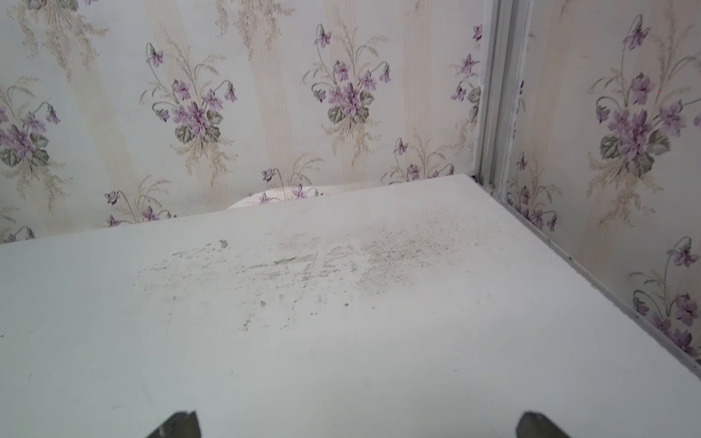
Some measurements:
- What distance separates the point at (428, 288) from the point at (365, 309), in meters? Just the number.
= 0.064
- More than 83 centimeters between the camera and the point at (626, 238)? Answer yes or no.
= no
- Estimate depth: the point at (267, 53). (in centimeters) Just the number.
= 46.3
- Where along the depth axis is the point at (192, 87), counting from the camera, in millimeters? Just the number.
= 467
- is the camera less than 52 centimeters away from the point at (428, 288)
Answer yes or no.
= yes
